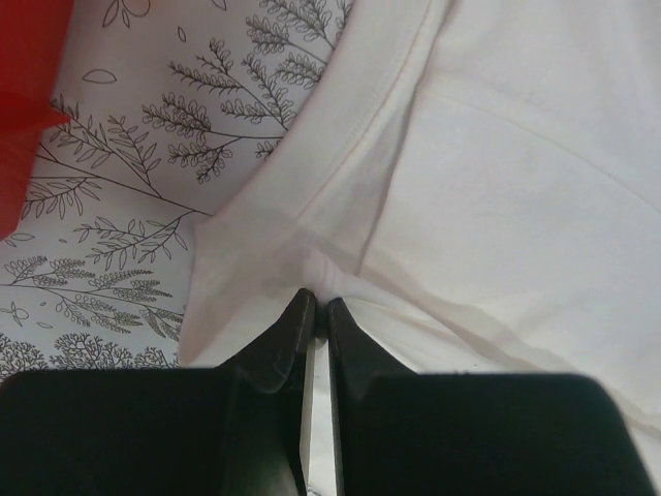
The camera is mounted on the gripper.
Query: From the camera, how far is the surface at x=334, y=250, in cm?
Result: Depth: 17.4 cm.
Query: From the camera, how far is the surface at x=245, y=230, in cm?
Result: Depth: 17.0 cm.
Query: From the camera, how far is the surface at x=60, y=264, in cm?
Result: Depth: 17.3 cm.
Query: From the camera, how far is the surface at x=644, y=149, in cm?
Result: Depth: 16.2 cm.
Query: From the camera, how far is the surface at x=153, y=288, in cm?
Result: Depth: 18.0 cm.
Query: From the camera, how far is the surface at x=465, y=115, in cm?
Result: Depth: 15.4 cm.
